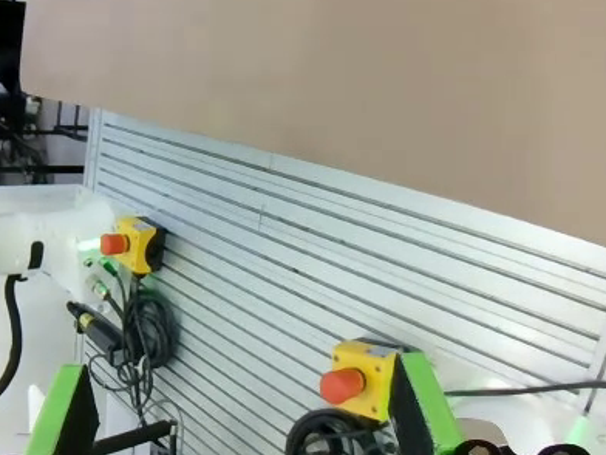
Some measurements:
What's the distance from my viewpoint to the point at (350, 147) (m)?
The point at (350, 147) sits about 0.519 m away.
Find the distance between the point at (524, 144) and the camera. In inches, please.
16.2 in, roughly.
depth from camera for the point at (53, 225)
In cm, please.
Close to 94.1 cm.
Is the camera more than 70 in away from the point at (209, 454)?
Nope
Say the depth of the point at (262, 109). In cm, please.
58.6 cm or so.
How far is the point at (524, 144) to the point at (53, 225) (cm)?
Approximately 81.6 cm.
